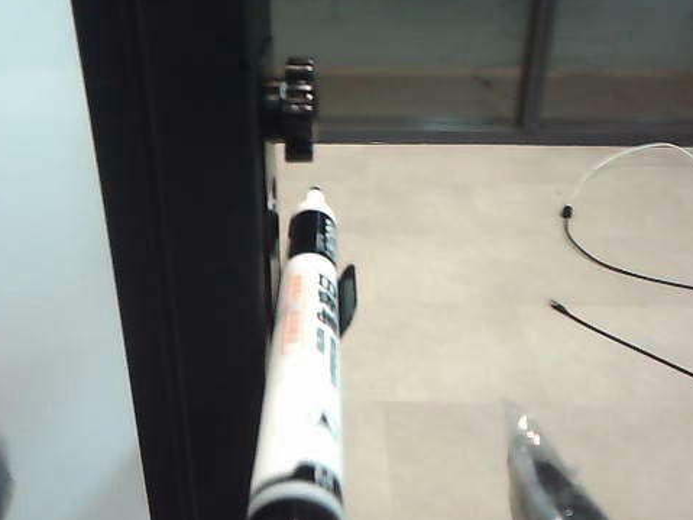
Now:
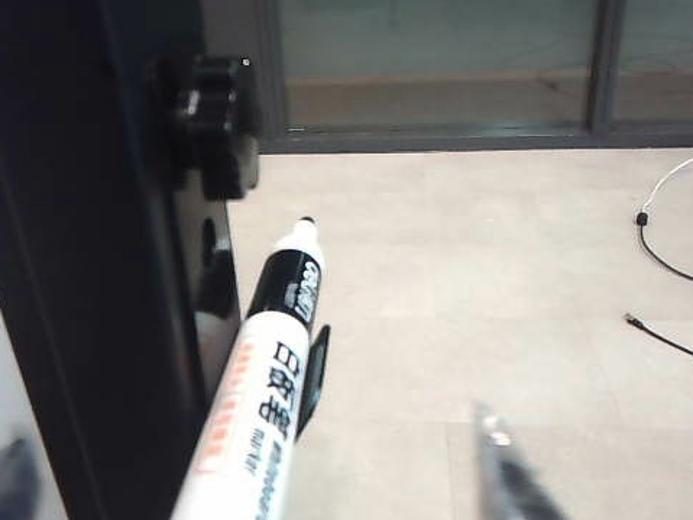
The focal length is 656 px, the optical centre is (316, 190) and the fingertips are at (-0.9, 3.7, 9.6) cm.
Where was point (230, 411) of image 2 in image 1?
[297, 316]
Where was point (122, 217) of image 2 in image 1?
[235, 171]
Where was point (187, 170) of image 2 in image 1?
[265, 140]
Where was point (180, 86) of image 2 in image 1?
[269, 78]
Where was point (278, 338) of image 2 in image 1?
[319, 271]
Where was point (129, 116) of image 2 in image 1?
[251, 99]
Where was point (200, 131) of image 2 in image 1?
[292, 110]
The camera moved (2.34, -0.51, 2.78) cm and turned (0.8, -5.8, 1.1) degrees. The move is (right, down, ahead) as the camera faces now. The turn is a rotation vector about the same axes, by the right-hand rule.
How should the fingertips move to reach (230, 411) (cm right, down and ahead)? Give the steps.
In image 1: (297, 316)
Lens distortion: small
With the camera's turn undone = (297, 316) rotated by (-0.8, 5.8, -1.1) degrees = (366, 326)
Parallax in x = 366 - 230 = 136 px
Pixels from centre = 366 - 316 = 50 px
Depth = (focal length × move right - pixels from centre × move ahead) / parallax = (656 × 2.34 - 50 × 2.78) / 136 = (1535.04 - 139) / 136 = 1396.04 / 136 = 10.3 cm
Right of the camera = (x - centre x) × depth / focal length = (230 - 316) × 10.3 / 656 = -1.4 cm
Down from the camera = (y - centre y) × depth / focal length = (411 - 190) × 10.3 / 656 = 3.5 cm
From the fingertips = (right, down, depth) - fingertips = (-1.4, 3.5, 10.3) - (-0.9, 3.7, 9.6) = (-0.5, -0.2, 0.7) cm
Between the fingers? maybe
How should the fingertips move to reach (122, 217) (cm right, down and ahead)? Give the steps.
In image 1: (235, 171)
Lens distortion: small
With the camera's turn undone = (235, 171) rotated by (-0.8, 5.8, -1.1) degrees = (302, 181)
Parallax in x = 302 - 122 = 180 px
Pixels from centre = 302 - 316 = -14 px
Depth = (focal length × move right - pixels from centre × move ahead) / parallax = (656 × 2.34 - (-14) × 2.78) / 180 = (1535.04 - (-38.92)) / 180 = 1573.96 / 180 = 8.7 cm
Right of the camera = (x - centre x) × depth / focal length = (122 - 316) × 8.7 / 656 = -2.6 cm
Down from the camera = (y - centre y) × depth / focal length = (217 - 190) × 8.7 / 656 = 0.4 cm
From the fingertips = (right, down, depth) - fingertips = (-2.6, 0.4, 8.7) - (-0.9, 3.7, 9.6) = (-1.7, -3.3, -0.9) cm
Between the fingers? no
